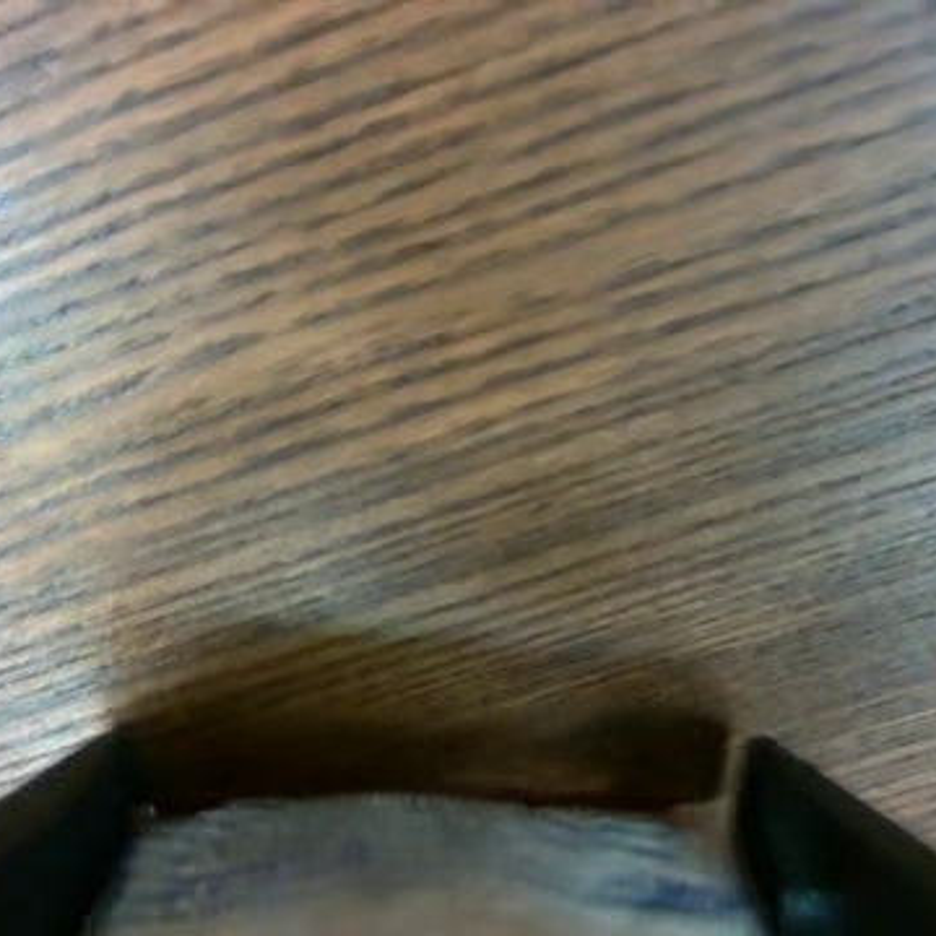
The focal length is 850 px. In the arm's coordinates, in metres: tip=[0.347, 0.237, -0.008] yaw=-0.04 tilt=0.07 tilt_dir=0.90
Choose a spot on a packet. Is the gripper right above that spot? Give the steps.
Packet: at (432, 872)
Where the gripper would land: (435, 774)
Error right in the picture ≈ -0.001 m
Error up in the picture ≈ -0.004 m
Picture right, in the arm's axes = (cos(yaw), sin(yaw)) = (cos(-0.04), sin(-0.04)) = (0.999, -0.040)
Picture up, in the arm's axes = (-sin(yaw), cos(yaw)) = (0.040, 0.999)
Move = error right × picture right + error up × picture up = -0.001 × (0.999, -0.040) + (-0.004) × (0.040, 0.999) = (-0.001, -0.004) m
Target = tip + move = (0.347, 0.237) + (-0.001, -0.004) = (0.346, 0.233) m
Distance to move = √((-0.001)² + (-0.004)²) = 0.004 m
Lined up (within 0.02 m)? 0.004 < 0.02, so yes
